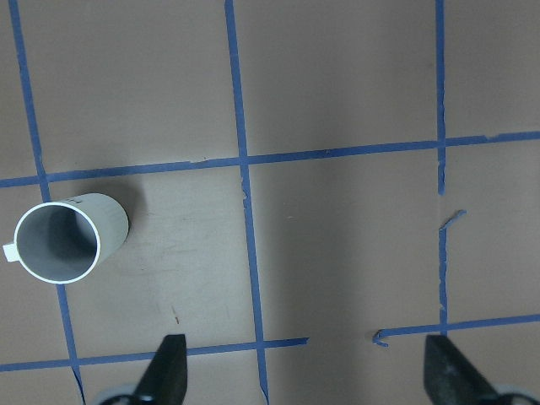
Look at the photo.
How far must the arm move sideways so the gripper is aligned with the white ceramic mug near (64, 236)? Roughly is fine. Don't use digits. Twenty-six centimetres left.
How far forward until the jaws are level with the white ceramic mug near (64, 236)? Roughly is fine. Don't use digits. Twenty-nine centimetres.
